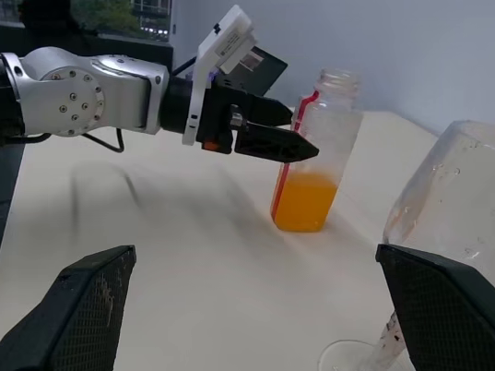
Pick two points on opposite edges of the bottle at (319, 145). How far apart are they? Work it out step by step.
Actual span ≈ 16.1 cm
Edges: (298, 231), (339, 70)
Span in the image = √((339 − 298)² + (231 − 70)²) = 166 px
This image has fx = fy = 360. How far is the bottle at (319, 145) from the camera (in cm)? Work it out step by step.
Distance = focal length × actual span ÷ span in the image = 360 × 16.1 ÷ 166 = 34.9 cm
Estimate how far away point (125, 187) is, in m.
0.404
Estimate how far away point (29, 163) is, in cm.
41.3
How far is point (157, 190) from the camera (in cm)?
40.9
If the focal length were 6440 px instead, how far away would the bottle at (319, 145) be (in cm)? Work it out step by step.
Distance = focal length × actual span ÷ span in the image = 6440 × 16.1 ÷ 166 = 624.6 cm
